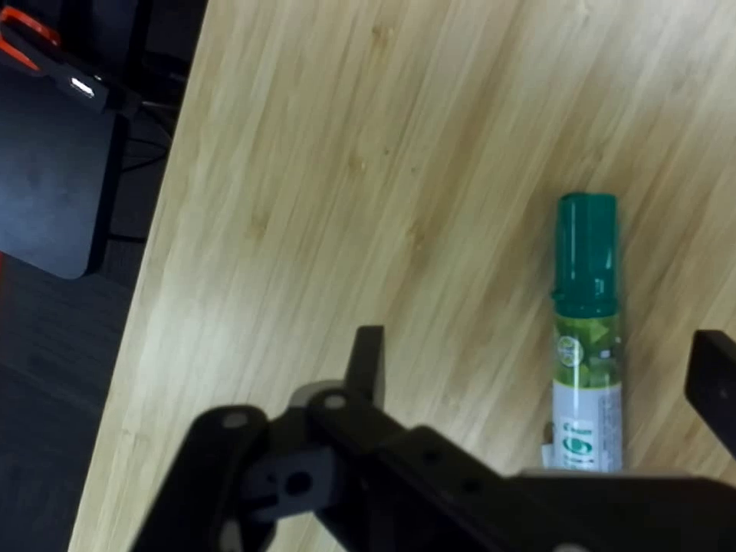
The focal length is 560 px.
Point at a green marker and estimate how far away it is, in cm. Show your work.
Pixel: (586, 397)
Edges: (555, 332), (618, 332)
Size in the image = 618 − 555 = 63 px
Physical size ≈ 1.8 cm
Distance from the camera = focal length × physical size / size in the image = 560 × 1.8 / 63 = 16.0 cm
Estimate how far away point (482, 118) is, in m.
0.172
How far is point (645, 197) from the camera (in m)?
0.168
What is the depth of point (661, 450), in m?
0.184
